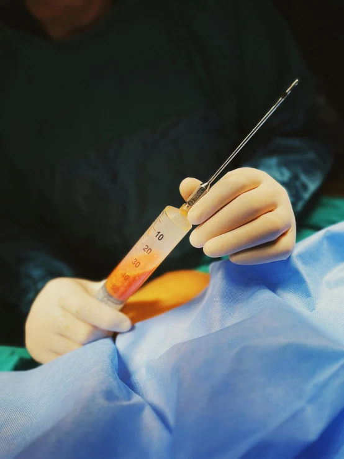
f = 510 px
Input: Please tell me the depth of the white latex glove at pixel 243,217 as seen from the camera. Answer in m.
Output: Approx. 0.475 m.
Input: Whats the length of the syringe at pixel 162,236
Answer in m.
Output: Approx. 0.298 m.
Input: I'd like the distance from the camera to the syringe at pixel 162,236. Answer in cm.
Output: Approx. 50.7 cm.
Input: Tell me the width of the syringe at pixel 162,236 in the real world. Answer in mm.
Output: Approx. 32 mm.
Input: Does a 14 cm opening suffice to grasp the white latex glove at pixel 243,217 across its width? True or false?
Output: True.
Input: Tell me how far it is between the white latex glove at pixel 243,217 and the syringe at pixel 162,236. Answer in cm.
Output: Approx. 8.4 cm.
